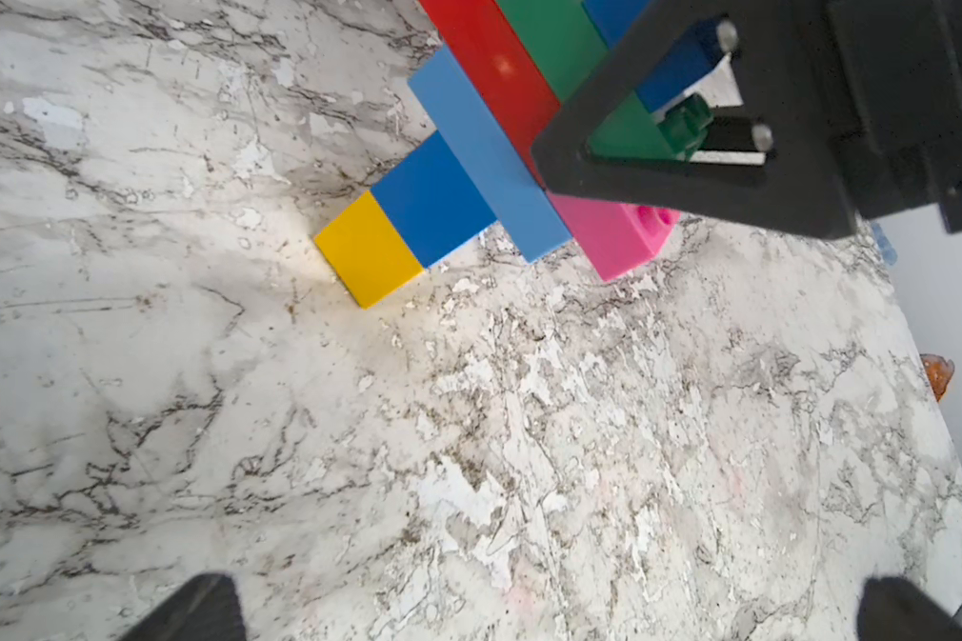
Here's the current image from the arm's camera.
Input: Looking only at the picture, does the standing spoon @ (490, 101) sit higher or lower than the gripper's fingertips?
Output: higher
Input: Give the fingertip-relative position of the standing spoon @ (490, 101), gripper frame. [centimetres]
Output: 1.4 to the left, 4.0 up, 10.9 forward
